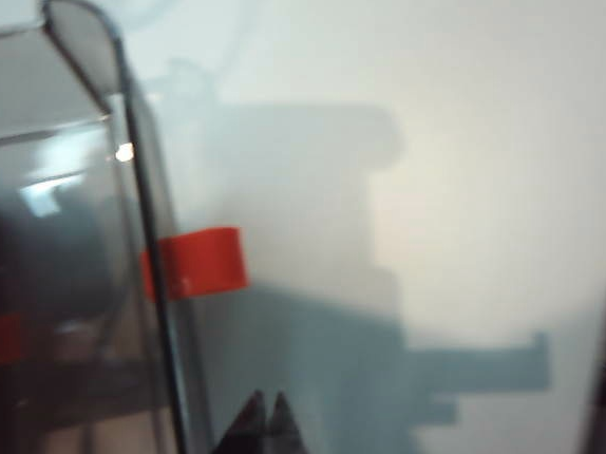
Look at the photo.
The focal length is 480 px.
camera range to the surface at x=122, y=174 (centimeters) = 20
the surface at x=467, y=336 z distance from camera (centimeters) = 18
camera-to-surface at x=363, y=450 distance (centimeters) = 17
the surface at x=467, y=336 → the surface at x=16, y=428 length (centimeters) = 17
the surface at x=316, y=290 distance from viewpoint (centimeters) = 19
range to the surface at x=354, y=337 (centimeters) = 18
